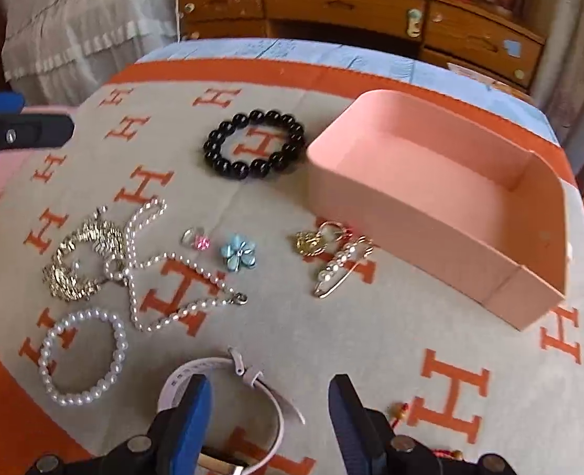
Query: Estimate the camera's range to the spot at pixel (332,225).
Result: Approximately 0.217 m.
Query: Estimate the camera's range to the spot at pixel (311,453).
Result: Approximately 0.134 m.
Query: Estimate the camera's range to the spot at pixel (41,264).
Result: Approximately 0.215 m.
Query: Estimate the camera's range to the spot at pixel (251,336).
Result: Approximately 0.174 m.
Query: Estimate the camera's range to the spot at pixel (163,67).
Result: Approximately 0.423 m.
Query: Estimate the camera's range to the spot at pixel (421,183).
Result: Approximately 0.241 m.
